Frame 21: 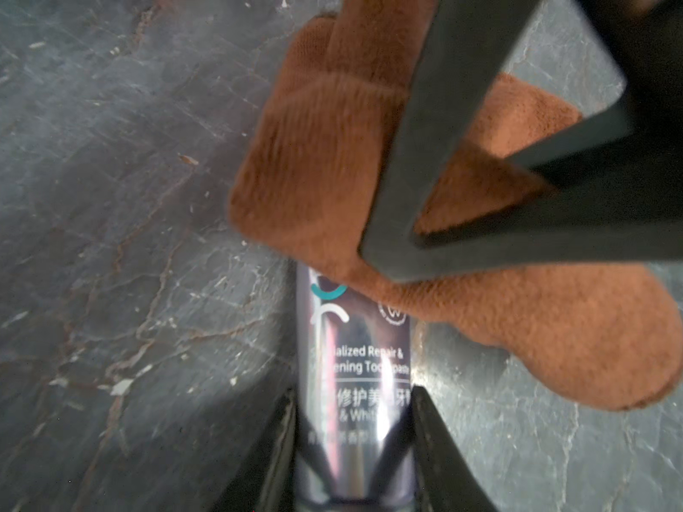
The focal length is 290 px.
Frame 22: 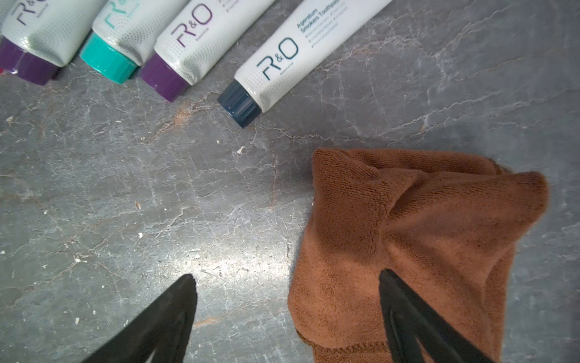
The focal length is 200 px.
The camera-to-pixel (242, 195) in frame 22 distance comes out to 17.2cm.
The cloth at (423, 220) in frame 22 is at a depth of 12.8cm.
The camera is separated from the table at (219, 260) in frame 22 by 17.7cm.
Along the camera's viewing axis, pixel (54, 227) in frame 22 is 18.1cm out.
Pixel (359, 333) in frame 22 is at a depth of 14.5cm.
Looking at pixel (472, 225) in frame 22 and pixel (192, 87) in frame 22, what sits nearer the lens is pixel (472, 225) in frame 22.
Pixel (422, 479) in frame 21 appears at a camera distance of 7.4cm.
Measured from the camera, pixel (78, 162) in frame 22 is 17.5cm away.
